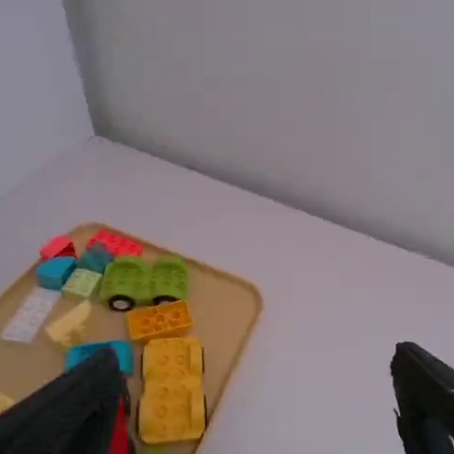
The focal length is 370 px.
remaining end effector advance to the green block at (81, 286) (cm): 27
lateral correction for the green block at (81, 286): left
